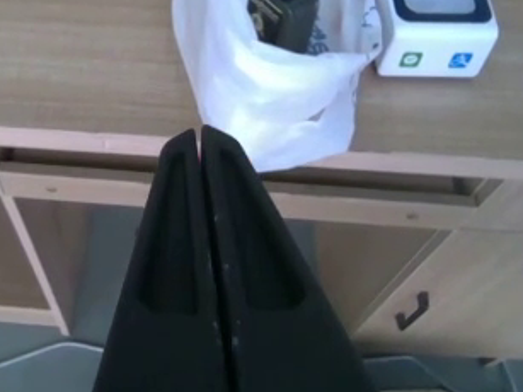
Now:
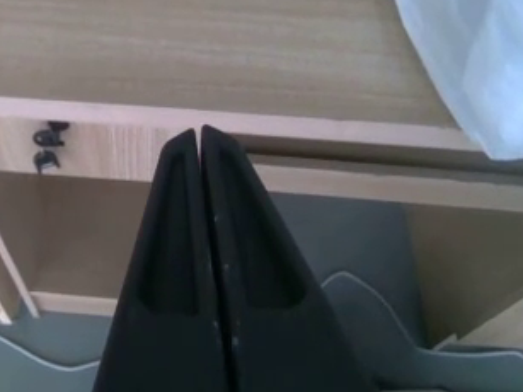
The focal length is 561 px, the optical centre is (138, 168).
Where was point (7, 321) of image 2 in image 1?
out of view
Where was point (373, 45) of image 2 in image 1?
[154, 54]
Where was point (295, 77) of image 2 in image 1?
[63, 88]
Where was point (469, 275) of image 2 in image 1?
[348, 280]
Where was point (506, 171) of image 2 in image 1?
[304, 180]
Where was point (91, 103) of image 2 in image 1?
out of view
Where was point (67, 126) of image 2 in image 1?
out of view
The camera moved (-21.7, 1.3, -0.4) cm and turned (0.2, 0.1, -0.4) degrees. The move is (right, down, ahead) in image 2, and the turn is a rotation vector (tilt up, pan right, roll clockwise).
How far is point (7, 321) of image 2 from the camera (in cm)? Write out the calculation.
In image 1: out of view, so can't triangulate
Depth ≈ 109.6 cm
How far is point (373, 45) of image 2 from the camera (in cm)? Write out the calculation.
In image 1: (154, 54)
Lens distortion: small
With the camera's turn undone = (154, 54) rotated by (-0.2, -0.1, 0.4) degrees = (154, 56)
Disparity in x = 154 − 373 = -219 px
Pixels from centre = 154 − 138 = 16 px
Depth = (focal length × move right − pixels from centre × move ahead) / disparity = (561 × (-21.7) − 16 × (-0.4)) / (-219) = (-12173.7 − (-6.4)) / (-219) = -12167.3 / (-219) = 55.6 cm
